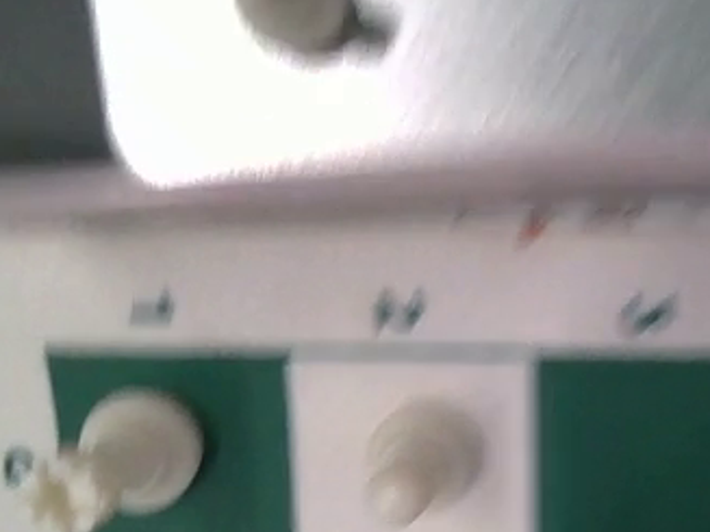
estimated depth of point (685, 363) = 13.2cm
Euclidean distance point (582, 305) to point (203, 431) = 6.2cm
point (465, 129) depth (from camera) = 13.8cm
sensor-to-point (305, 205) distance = 14.4cm
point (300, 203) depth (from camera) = 14.4cm
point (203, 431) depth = 15.0cm
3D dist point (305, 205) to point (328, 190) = 0.4cm
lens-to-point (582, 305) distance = 13.5cm
